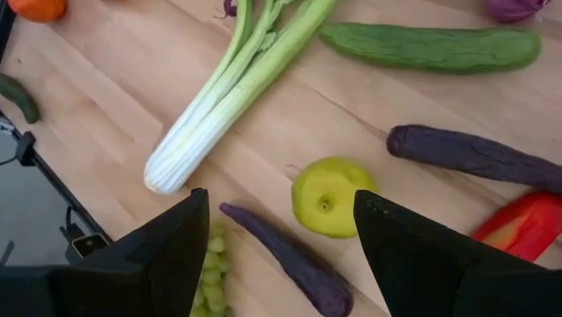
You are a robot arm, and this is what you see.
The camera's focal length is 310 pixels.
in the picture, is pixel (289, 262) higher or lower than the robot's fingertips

Lower.

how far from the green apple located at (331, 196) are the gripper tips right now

0.153 m.

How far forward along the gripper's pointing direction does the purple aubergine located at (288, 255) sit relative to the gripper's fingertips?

0.150 m.

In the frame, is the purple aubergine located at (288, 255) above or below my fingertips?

Below.

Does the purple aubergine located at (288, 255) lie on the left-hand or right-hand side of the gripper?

Right.

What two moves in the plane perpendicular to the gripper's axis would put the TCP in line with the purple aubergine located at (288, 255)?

Right: 0.020 m, down: 0.148 m.

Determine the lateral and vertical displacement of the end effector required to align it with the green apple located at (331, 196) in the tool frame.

Right: 0.050 m, down: 0.069 m.

